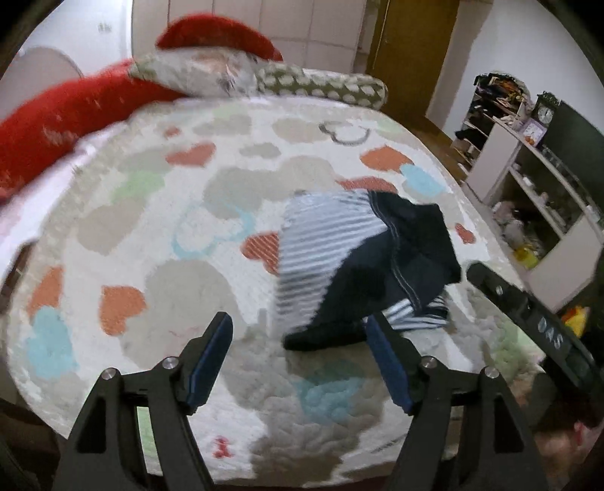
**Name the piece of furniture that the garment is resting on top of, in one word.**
bed

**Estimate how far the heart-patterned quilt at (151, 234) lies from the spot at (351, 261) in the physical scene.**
22.4 cm

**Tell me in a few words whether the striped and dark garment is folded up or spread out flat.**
folded up

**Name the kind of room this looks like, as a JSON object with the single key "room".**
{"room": "bedroom"}

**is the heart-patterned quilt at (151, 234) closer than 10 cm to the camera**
nope

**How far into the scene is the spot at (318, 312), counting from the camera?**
16.9 cm

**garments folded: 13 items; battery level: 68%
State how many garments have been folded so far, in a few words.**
13 items

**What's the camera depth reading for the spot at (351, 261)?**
17.9 cm

